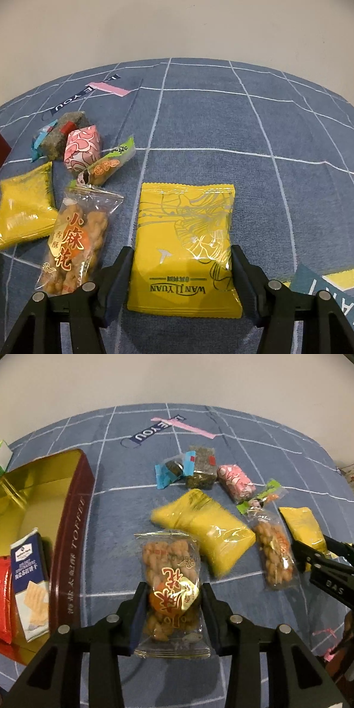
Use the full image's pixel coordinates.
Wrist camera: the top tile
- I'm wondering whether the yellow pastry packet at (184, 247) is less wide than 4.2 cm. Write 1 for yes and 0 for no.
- 0
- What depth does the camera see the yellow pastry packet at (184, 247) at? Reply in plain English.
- The yellow pastry packet at (184, 247) has a depth from the camera of 10.8 cm.
